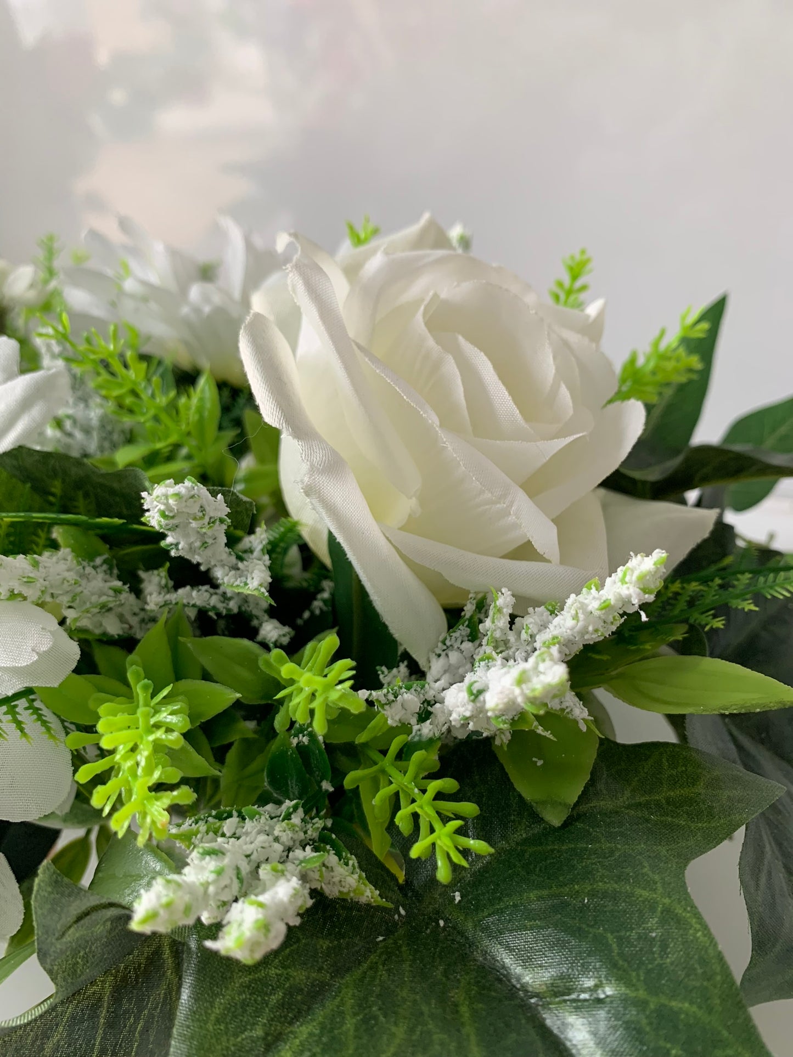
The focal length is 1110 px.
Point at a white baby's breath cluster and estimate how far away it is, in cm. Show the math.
Position in the image: (516, 659)
Opposite edges: (391, 724), (662, 576)
Size in the image = sqrt((662 - 391)^2 + (724 - 576)^2) = 309 px
True size ≈ 5.6 cm
Depth = focal length * true size / size in the image = 1110 * 5.6 / 309 = 20.1 cm
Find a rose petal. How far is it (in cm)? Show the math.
Position in the image: (338, 495)
Opposite edges: (243, 327), (427, 656)
Size in the image = sqrt((427 - 243)^2 + (656 - 327)^2) = 377 px
True size ≈ 7.2 cm
Depth = focal length * true size / size in the image = 1110 * 7.2 / 377 = 21.2 cm
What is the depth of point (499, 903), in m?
0.210
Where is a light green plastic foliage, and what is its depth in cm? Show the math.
Position in the image: (136, 756)
Opposite edges: (139, 842), (141, 669)
Size in the image = sqrt((141 - 139)^2 + (842 - 669)^2) = 173 px
True size ≈ 2.9 cm
Depth = focal length * true size / size in the image = 1110 * 2.9 / 173 = 18.6 cm
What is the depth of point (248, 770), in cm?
22.7
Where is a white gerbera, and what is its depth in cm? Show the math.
Position in the image: (173, 293)
Opposite edges: (66, 274), (249, 307)
Size in the image = sqrt((249 - 66)^2 + (307 - 274)^2) = 186 px
True size ≈ 5.9 cm
Depth = focal length * true size / size in the image = 1110 * 5.9 / 186 = 35.2 cm
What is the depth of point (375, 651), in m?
0.242
